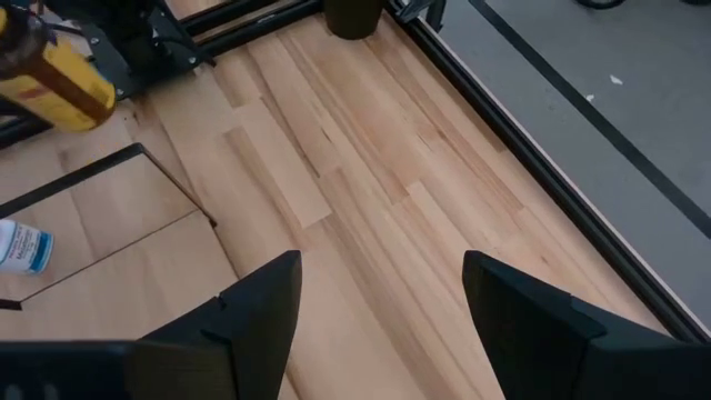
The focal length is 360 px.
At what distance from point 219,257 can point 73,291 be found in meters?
0.151

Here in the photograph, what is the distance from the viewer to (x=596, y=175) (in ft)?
4.812

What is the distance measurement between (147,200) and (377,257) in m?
0.300

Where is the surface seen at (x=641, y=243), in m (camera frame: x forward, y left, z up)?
(1.365, -1.096, -0.159)

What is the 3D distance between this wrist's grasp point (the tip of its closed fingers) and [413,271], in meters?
0.337

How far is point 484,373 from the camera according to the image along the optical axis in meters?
0.393

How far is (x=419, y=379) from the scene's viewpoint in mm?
389

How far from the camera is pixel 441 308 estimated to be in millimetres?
418

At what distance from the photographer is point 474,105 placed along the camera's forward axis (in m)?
0.516

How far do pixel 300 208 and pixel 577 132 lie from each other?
4.956ft

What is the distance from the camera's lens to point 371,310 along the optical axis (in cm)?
41.5

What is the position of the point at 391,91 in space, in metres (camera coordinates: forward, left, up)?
(0.531, -0.056, 0.161)

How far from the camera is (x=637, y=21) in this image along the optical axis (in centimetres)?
176.1

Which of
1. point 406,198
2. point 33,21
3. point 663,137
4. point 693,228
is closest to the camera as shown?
point 33,21

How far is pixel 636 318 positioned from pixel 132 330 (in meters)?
0.554

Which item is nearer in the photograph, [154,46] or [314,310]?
[314,310]

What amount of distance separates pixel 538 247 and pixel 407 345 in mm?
203

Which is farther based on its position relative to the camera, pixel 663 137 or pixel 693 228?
pixel 663 137

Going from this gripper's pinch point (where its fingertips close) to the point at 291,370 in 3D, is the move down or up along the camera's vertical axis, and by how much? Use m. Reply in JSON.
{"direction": "down", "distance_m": 0.163}

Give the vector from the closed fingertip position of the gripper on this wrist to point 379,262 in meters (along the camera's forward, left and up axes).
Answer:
(0.328, -0.021, -0.055)

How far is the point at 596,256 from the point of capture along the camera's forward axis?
0.445 meters

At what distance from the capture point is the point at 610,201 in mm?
1426

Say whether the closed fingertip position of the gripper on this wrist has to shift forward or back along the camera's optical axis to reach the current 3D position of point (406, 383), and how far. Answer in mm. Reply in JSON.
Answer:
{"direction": "forward", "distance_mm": 278}

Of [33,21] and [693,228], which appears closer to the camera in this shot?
[33,21]

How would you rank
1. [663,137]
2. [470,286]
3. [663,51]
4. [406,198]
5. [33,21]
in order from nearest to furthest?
[470,286], [33,21], [406,198], [663,137], [663,51]

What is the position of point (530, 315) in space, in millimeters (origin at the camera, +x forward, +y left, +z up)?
(74, -36, -23)

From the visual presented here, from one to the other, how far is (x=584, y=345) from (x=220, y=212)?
447mm
